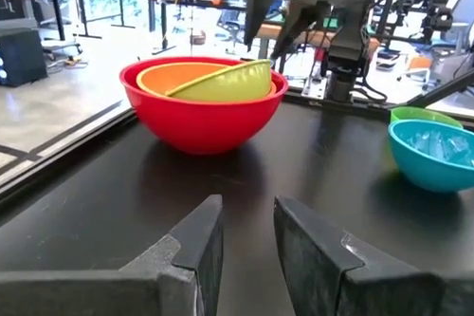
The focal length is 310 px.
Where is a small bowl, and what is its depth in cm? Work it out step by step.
Pixel: (405, 112)
Edges: (390, 113), (453, 118)
Apparent span = sqrt((453 - 390)^2 + (118 - 113)^2) = 63 px
True span: about 12.3 cm
Depth = focal length * true span / apparent span = 310 * 12.3 / 63 = 60.5 cm
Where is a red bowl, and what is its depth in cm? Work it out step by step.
Pixel: (205, 128)
Edges: (132, 105), (277, 105)
Apparent span = 277 - 132 = 145 px
True span: about 20.1 cm
Depth = focal length * true span / apparent span = 310 * 20.1 / 145 = 43.0 cm
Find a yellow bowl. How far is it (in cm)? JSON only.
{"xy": [239, 83], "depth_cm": 41.3}
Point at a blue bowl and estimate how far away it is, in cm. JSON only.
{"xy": [447, 150], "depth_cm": 48.7}
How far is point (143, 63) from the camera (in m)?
0.507
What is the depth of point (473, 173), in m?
0.375
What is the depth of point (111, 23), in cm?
451.9
